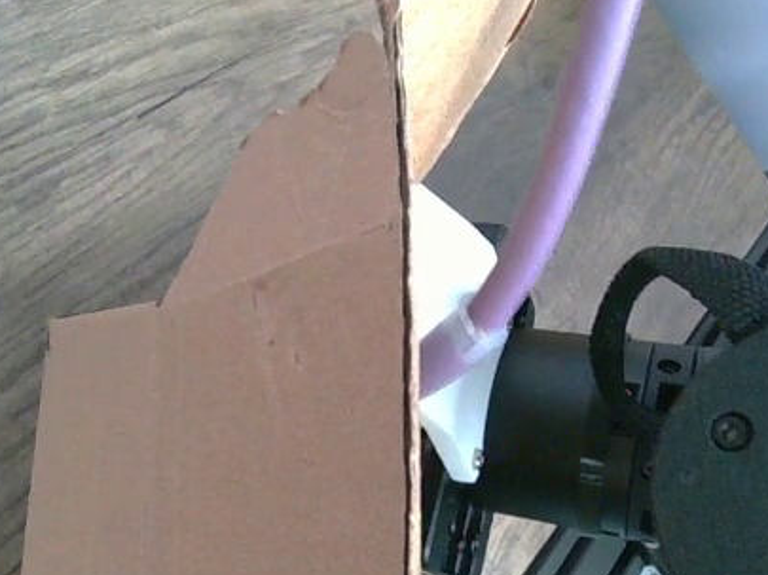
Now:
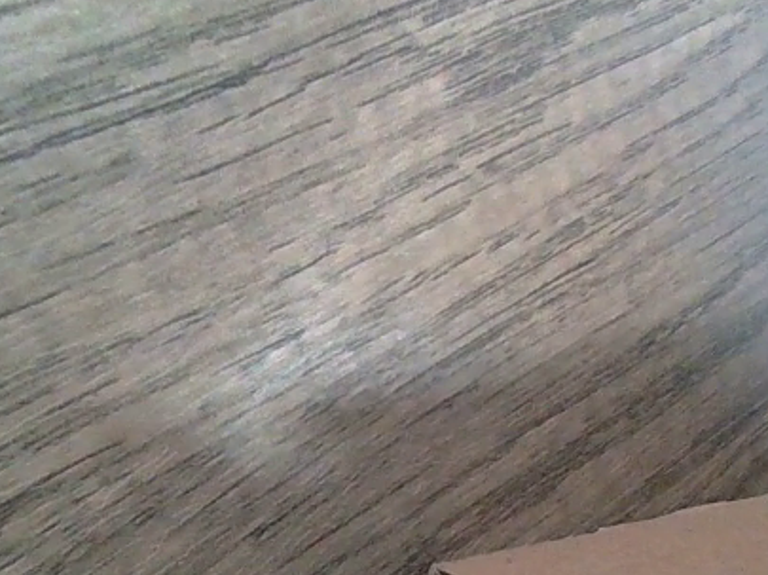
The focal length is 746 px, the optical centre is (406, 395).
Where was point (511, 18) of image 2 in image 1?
[35, 185]
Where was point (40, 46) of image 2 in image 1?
out of view
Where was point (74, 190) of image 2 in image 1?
out of view
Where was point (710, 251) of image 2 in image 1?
[143, 240]
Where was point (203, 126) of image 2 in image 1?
out of view
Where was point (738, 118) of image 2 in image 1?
[143, 195]
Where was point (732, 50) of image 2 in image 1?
[133, 174]
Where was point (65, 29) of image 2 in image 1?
out of view
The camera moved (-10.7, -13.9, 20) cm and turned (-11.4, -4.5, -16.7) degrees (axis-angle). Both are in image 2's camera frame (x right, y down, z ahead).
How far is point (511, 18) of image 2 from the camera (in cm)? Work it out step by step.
In image 1: (35, 185)
Lens distortion: small
With the camera's turn undone = (35, 185) rotated by (11.4, 4.5, 16.7) degrees = (176, -74)
Disparity in x = 176 - 511 = -335 px
Pixels from centre = 176 - 406 = -230 px
Depth = (focal length * move right - pixels from centre * move ahead) / disparity = (746 * (-10.7) - (-230) * 20) / (-335) = (-7982.2 - (-4600)) / (-335) = -3382.2 / (-335) = 10.1 cm
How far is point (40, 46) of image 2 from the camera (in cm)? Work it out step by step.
In image 1: out of view, so can't triangulate
Depth ≈ 7.3 cm
